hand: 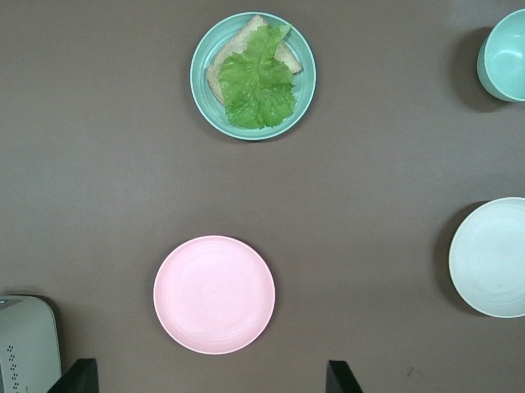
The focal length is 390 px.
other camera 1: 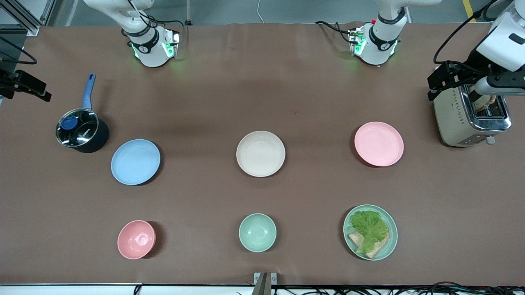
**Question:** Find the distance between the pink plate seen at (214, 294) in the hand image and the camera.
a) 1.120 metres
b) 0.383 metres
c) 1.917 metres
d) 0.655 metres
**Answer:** d

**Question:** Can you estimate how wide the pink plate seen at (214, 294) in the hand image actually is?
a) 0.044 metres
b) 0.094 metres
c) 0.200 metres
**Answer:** c

